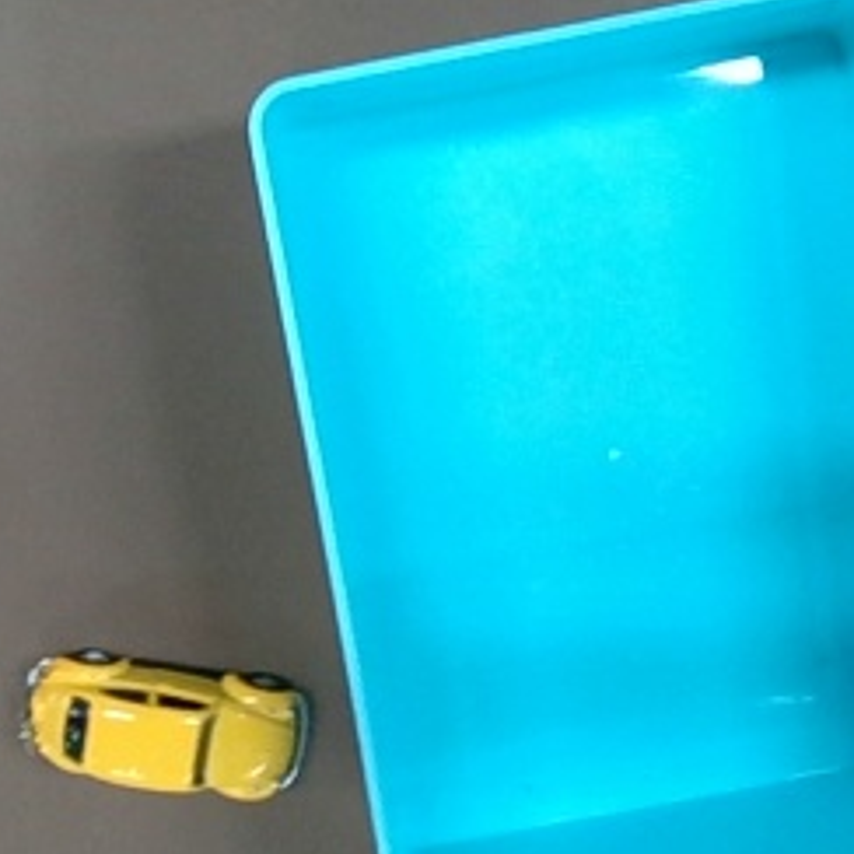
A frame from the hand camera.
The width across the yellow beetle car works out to 0.047 metres.
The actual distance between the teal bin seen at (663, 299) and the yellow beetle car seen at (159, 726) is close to 0.252 metres.
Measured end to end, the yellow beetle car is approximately 0.111 metres.
